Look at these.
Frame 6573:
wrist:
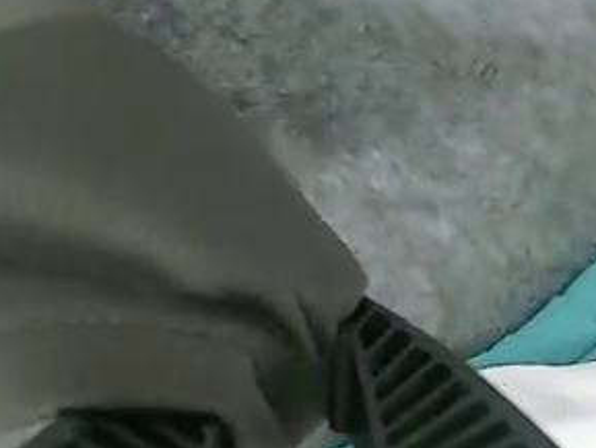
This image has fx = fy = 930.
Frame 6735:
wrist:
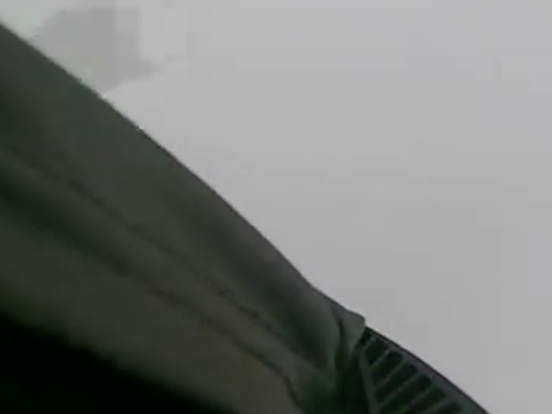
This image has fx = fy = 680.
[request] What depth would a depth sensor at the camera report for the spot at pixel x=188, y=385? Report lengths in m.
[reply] about 0.113m
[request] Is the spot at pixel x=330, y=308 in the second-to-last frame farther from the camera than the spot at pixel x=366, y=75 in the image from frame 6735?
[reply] no
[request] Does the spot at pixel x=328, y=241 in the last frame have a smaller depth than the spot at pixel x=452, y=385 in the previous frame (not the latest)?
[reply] no
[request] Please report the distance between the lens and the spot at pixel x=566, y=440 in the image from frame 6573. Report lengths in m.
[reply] about 0.257m
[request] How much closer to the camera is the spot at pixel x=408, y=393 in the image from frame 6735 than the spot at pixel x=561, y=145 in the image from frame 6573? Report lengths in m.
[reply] 0.186m
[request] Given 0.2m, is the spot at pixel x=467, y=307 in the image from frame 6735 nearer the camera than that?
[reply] no
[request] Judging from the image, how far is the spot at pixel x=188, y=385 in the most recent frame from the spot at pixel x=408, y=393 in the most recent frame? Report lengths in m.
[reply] about 0.035m
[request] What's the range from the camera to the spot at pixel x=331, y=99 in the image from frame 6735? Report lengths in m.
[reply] about 0.288m
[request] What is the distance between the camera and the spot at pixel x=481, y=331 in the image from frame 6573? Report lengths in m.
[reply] about 0.297m
